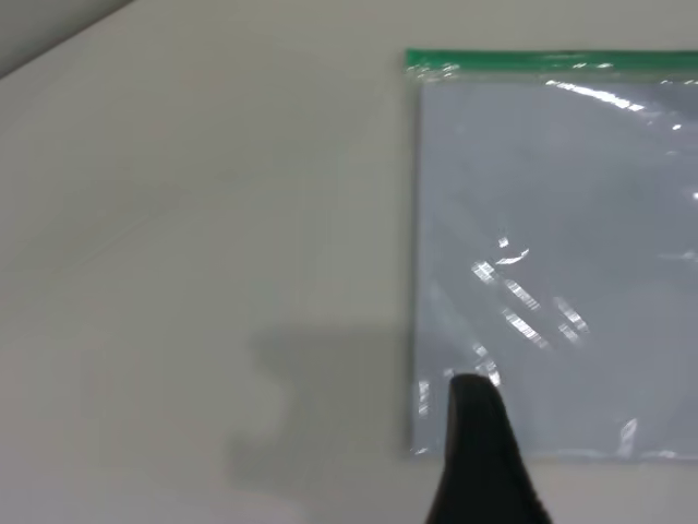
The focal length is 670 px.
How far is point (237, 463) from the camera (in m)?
0.378
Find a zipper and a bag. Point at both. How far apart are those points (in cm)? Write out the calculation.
Zipper: pixel (545, 59), depth ≈ 40.3 cm
Bag: pixel (556, 250), depth ≈ 39.0 cm
Offset in the image plane ≈ 11.5 cm
Depth offset = 40.3 − 39.0 = 1.3 cm
Distance = √(offset in the image plane² + depth offset²) = √(11.5² + 1.3²) = 11.6 cm
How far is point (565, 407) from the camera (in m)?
0.378
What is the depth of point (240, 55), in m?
0.419
